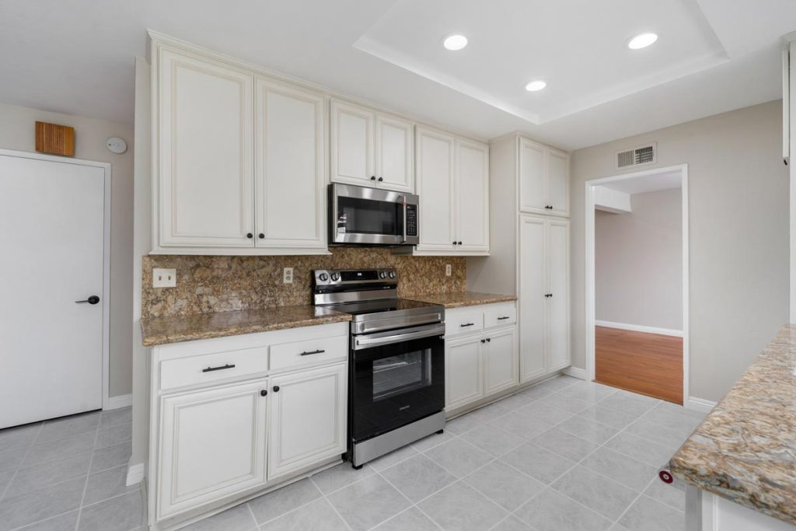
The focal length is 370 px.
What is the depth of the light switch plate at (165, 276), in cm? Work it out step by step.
Edge pixels: (152, 278), (176, 278)
True span ≈ 14.6 cm
Apparent span = 176 - 152 = 24 px
Depth = focal length · true span / apparent span = 370 · 14.6 / 24 = 225.1 cm
